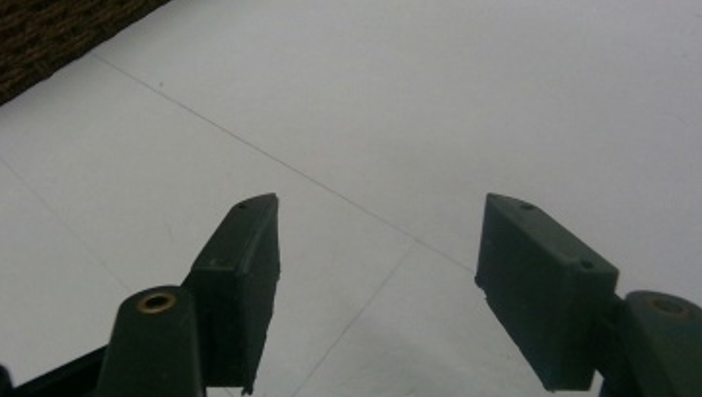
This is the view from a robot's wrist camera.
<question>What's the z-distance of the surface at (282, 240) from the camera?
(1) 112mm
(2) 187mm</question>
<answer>(2) 187mm</answer>
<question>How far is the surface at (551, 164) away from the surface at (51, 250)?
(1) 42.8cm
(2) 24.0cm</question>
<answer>(2) 24.0cm</answer>
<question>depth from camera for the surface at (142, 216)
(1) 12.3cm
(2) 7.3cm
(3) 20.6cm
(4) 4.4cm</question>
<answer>(3) 20.6cm</answer>
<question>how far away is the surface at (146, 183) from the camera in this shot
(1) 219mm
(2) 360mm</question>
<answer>(1) 219mm</answer>
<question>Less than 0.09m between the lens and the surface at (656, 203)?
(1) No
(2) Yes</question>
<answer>(1) No</answer>
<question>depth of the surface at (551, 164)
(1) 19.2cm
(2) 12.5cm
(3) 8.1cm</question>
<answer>(1) 19.2cm</answer>
